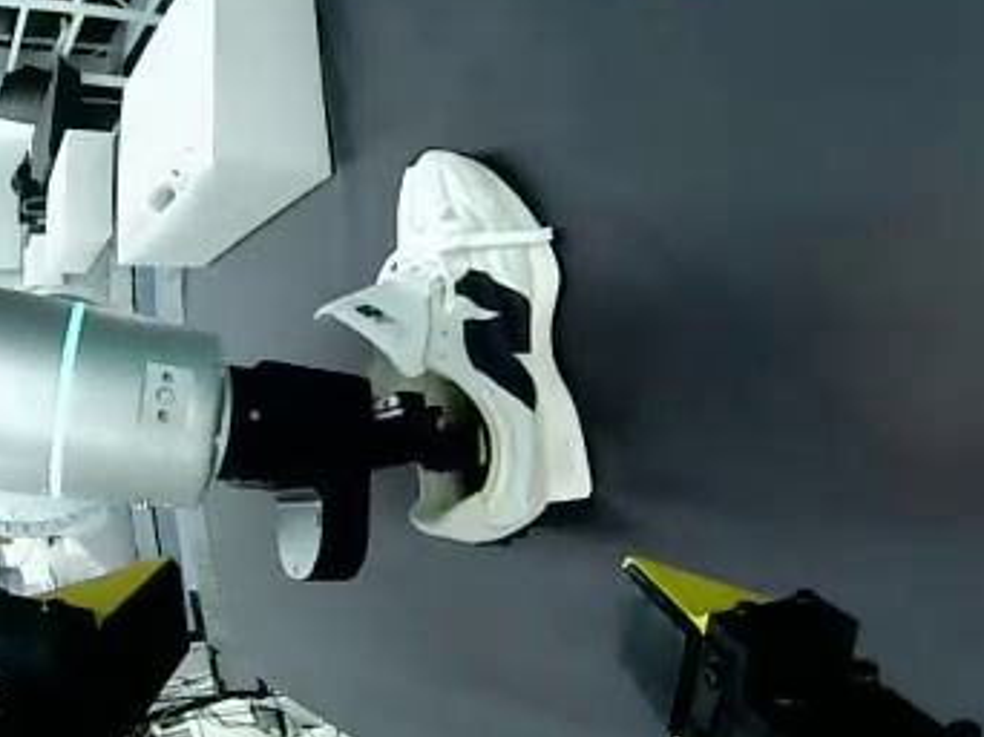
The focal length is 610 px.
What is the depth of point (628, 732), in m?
0.368
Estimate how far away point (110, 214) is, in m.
1.492
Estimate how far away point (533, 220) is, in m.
0.420
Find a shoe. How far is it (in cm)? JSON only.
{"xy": [458, 309], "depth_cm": 39.1}
